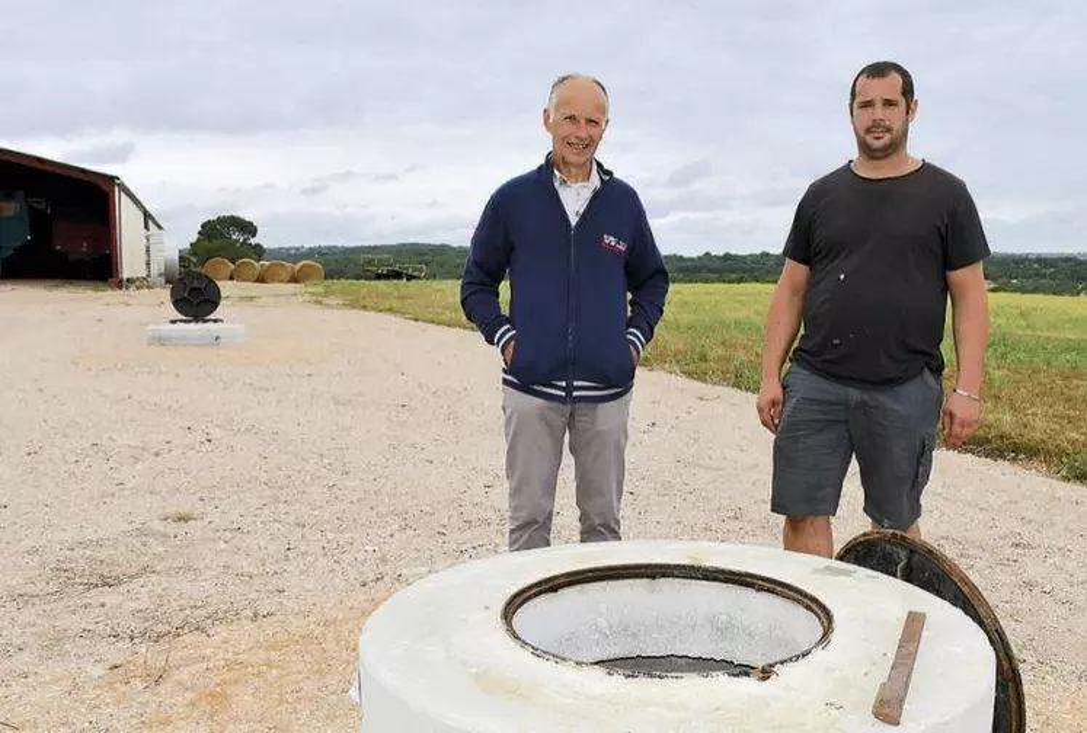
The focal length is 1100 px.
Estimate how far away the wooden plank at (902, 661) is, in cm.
200.9
